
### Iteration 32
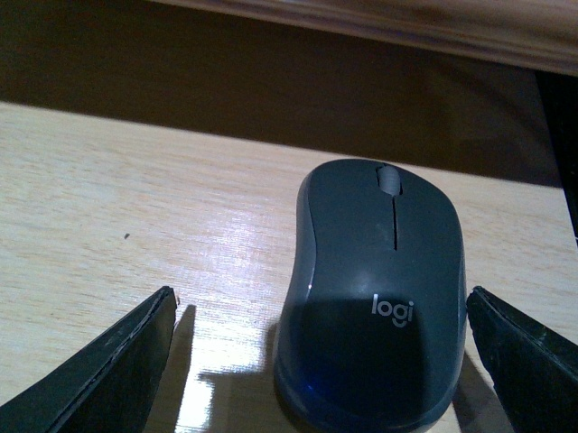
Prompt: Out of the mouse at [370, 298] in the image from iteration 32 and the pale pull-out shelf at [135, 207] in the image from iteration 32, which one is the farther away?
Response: pale pull-out shelf


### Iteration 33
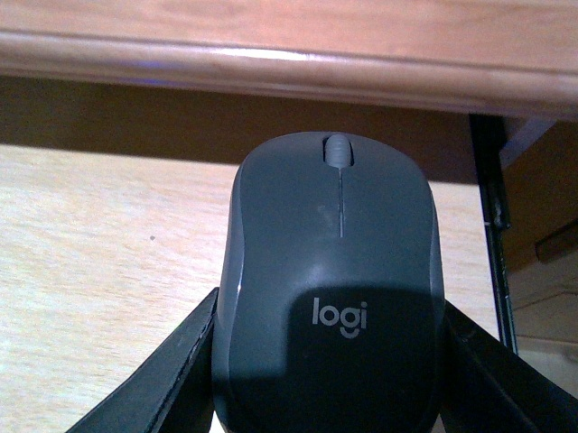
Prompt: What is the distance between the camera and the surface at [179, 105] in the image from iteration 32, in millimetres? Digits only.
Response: 160

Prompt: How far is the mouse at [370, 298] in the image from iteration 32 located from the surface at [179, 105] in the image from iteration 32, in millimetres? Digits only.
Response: 120

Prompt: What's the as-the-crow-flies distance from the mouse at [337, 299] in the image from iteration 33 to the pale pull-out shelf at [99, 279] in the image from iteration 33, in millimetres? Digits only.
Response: 145

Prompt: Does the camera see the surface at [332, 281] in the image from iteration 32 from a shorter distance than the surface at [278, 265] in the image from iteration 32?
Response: Yes

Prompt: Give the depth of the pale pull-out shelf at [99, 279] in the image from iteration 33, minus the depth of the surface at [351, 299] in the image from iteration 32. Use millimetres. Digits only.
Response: 80

